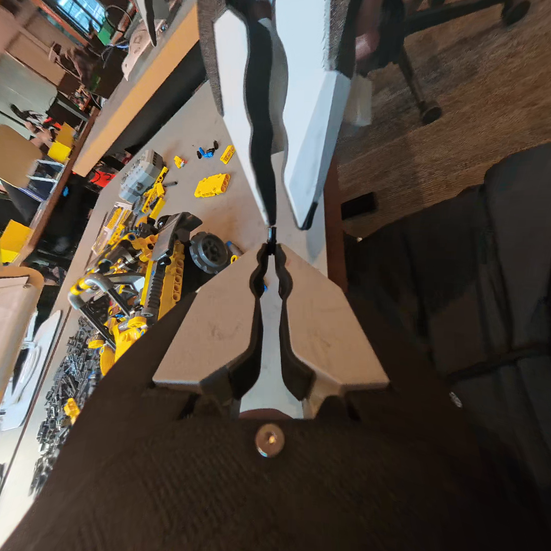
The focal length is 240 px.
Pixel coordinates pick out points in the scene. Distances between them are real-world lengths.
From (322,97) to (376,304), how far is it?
0.229 m

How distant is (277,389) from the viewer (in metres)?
0.155

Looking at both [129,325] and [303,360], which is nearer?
[303,360]

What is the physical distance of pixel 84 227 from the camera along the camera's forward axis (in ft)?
6.460

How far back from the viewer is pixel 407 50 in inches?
41.95

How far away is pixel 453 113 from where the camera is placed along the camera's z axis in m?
0.851

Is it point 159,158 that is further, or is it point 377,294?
point 159,158

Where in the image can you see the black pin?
[272, 234]

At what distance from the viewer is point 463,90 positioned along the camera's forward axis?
2.794ft

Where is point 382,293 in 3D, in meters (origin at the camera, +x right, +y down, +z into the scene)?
(0.116, 0.019, 0.268)

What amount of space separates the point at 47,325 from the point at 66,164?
1.606m

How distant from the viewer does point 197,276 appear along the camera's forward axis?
0.212m

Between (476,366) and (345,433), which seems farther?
(476,366)

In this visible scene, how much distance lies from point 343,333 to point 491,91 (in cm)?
117.2

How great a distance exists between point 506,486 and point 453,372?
2.69 inches

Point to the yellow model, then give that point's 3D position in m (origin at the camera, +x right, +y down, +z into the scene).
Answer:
[158, 262], at (-0.094, -0.011, 0.194)

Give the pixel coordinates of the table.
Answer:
(234, 208)

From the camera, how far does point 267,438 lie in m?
0.053

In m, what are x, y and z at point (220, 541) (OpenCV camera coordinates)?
(-0.009, 0.042, 0.039)

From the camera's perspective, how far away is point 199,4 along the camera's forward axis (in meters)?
0.121
